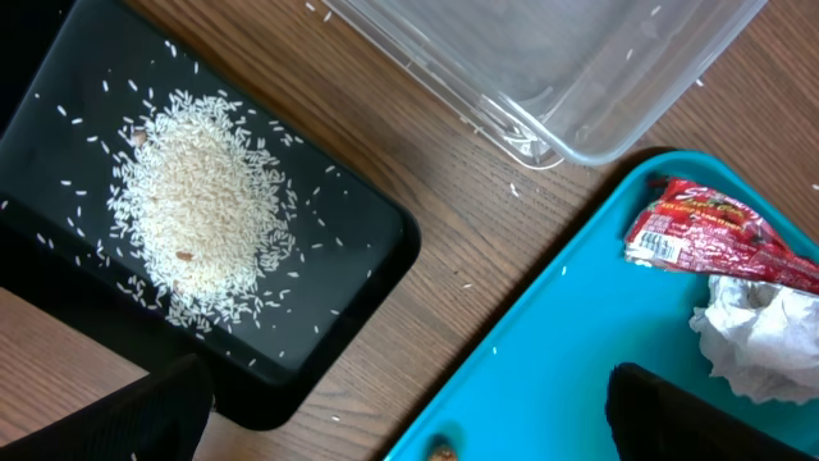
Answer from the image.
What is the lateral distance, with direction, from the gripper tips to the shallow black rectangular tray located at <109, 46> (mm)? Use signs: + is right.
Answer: -187
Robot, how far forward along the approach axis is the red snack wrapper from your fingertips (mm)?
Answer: 173
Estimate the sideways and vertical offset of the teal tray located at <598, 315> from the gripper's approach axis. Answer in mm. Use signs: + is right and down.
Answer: [141, 120]
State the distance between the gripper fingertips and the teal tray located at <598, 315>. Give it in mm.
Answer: 259
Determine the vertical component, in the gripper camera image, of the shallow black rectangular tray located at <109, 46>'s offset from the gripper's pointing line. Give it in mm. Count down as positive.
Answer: -63
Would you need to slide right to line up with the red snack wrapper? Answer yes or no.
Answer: yes
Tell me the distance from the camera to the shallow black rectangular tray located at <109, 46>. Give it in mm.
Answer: 255
